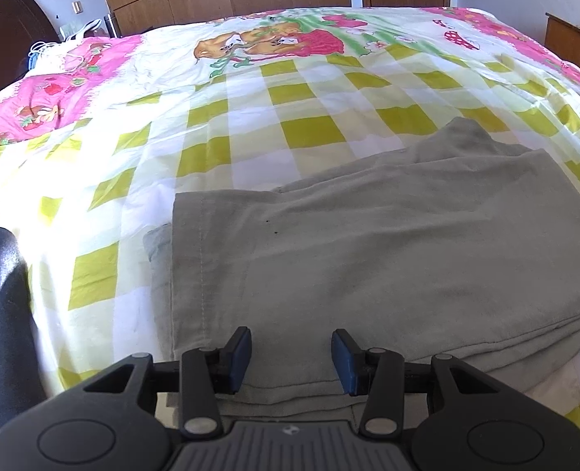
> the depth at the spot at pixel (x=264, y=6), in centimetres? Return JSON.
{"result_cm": 172.5}
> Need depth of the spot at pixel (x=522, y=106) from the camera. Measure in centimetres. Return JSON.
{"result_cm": 32.9}
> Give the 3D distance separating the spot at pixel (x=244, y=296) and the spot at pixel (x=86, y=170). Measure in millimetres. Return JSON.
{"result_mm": 312}
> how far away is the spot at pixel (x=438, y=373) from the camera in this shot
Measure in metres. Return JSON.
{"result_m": 0.077}
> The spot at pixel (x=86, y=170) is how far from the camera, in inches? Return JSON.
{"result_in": 13.1}
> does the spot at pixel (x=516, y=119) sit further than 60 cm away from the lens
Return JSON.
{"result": false}
